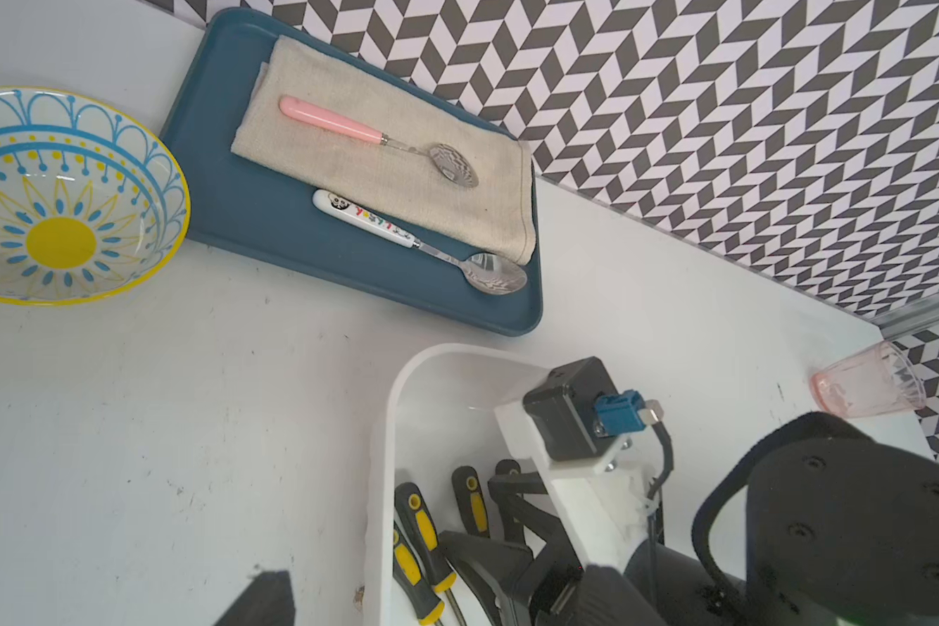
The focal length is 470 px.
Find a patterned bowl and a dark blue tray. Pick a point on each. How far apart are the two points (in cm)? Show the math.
Patterned bowl: at (29, 198), depth ~ 28.1 cm
Dark blue tray: at (255, 216), depth ~ 34.6 cm
Difference across the image ~ 11.5 cm
Depth difference = 34.6 - 28.1 = 6.5 cm
Straight-line distance = sqrt(difference across the image**2 + depth difference**2) = sqrt(11.5**2 + 6.5**2) = 13.2 cm
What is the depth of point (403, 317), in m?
0.376
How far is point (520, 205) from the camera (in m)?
0.453
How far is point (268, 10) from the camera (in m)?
0.401
